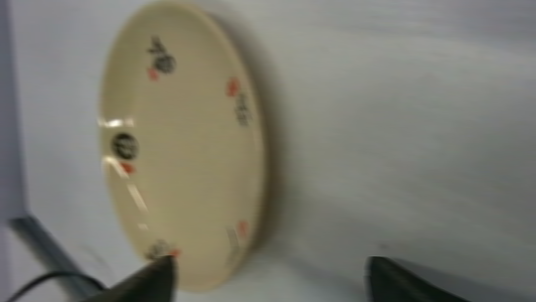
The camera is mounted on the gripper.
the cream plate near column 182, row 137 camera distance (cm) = 21.5
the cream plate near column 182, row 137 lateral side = left
